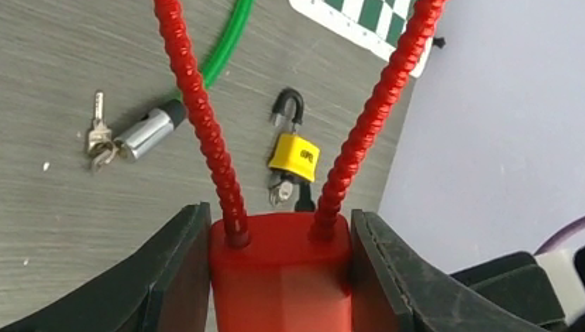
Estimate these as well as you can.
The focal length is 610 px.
viewer distance to the point at (100, 310) = 8 centimetres
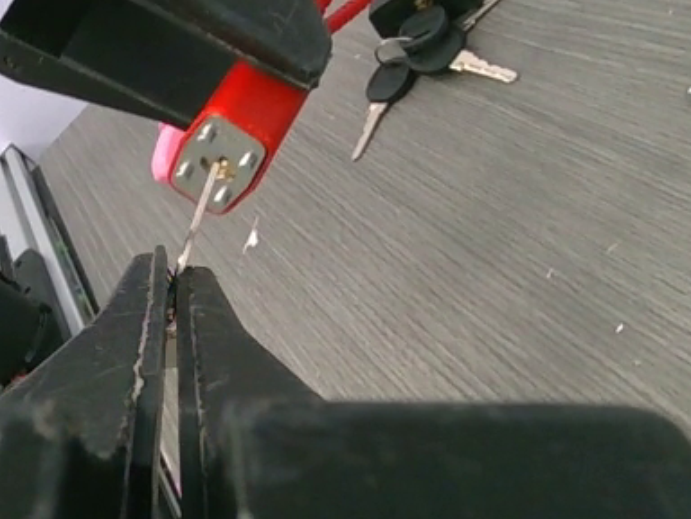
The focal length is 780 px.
viewer distance to the point at (659, 123) = 32 centimetres
